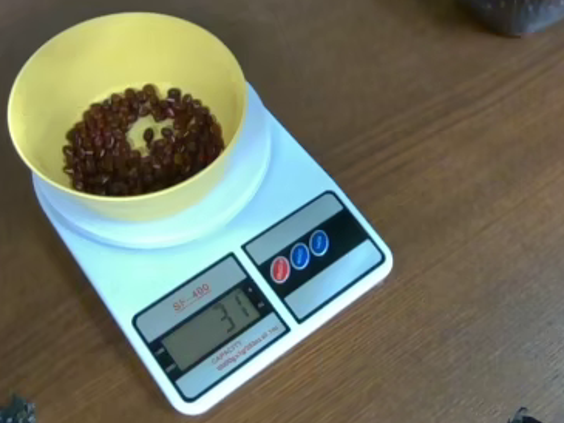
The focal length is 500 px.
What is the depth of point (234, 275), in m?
0.285
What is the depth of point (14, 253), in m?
0.307
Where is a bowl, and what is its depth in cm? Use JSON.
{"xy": [121, 51], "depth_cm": 28.8}
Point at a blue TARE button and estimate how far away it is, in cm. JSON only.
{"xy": [320, 238], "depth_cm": 29.9}
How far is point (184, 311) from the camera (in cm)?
27.5
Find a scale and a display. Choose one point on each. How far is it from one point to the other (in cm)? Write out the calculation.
Scale: pixel (223, 278), depth ~ 28.4 cm
Display: pixel (231, 314), depth ~ 27.9 cm
Difference in the image plane ~ 2.0 cm
Depth difference = 28.4 - 27.9 = 0.5 cm
Straight-line distance = sqrt(difference in the image plane**2 + depth difference**2) = sqrt(2.0**2 + 0.5**2) = 2.1 cm
